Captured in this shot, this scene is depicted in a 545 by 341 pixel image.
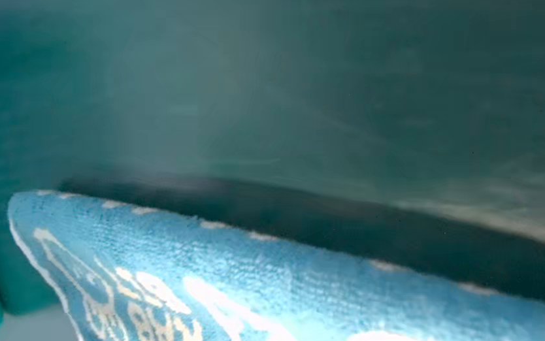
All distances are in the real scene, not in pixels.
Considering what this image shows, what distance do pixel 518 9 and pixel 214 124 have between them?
8.8 centimetres

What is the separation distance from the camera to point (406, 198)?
0.314 ft

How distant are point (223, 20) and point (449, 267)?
0.266ft

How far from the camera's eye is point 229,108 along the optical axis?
128 millimetres

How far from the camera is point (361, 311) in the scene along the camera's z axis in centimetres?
10.0

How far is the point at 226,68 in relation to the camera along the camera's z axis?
12.4 centimetres

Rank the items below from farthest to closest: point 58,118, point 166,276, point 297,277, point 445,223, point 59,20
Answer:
point 58,118
point 59,20
point 166,276
point 297,277
point 445,223

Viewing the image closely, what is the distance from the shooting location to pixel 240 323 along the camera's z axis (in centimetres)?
13.5

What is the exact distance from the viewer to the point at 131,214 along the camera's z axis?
16.4 centimetres

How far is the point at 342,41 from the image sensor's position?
0.10 metres

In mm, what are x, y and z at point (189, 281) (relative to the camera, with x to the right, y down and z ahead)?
(-25, 33, 144)

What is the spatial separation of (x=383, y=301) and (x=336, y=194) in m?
0.03

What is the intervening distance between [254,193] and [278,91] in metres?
0.03

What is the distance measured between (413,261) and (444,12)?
0.170ft

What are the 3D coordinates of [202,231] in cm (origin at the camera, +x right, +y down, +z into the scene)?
(-2.1, 1.8, 14.0)

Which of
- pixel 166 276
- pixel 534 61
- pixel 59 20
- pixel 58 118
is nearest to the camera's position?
pixel 534 61

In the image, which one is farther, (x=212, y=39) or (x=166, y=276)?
(x=166, y=276)

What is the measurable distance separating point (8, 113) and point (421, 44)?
0.23 metres

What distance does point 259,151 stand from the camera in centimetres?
12.5

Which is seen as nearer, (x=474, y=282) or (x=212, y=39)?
(x=474, y=282)

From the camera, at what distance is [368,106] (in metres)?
0.10

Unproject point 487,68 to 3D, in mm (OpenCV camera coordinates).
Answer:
(40, -18, 76)

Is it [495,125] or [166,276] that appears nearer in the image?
[495,125]
